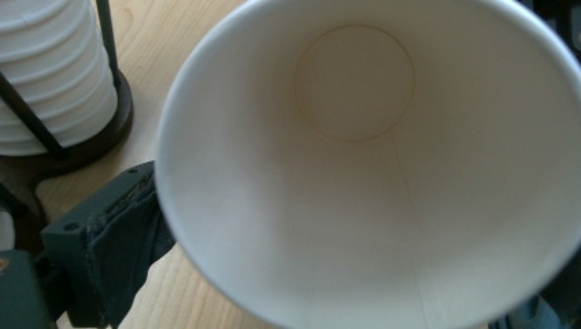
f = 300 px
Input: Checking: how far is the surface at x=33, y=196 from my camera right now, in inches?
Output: 6.5 in
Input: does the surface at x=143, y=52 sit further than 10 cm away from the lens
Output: yep
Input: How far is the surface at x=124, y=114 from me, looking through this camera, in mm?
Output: 205 mm
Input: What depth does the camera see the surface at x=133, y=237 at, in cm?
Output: 5.8 cm
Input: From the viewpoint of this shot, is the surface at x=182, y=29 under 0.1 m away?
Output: nope
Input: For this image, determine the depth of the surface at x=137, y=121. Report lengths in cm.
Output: 21.6 cm
